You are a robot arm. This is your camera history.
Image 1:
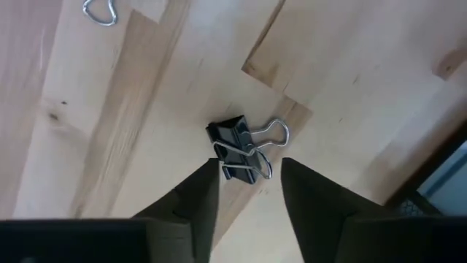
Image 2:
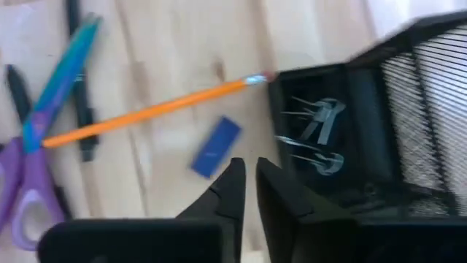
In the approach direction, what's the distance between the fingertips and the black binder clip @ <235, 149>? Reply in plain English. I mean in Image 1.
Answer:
Only counting the approach direction, the black binder clip @ <235, 149> is forward of the fingertip plane by 2.5 centimeters.
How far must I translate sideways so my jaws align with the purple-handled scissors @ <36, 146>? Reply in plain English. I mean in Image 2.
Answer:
Lining my fingers up with the purple-handled scissors @ <36, 146> takes a sideways move of 15.9 centimeters left.
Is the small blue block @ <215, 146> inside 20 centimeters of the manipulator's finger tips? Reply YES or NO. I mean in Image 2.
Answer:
YES
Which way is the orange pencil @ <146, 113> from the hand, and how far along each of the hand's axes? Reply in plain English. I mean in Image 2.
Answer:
Getting the fingertips onto the orange pencil @ <146, 113> requires moving 8.2 centimeters left, 0.1 centimeters up and 9.3 centimeters forward.
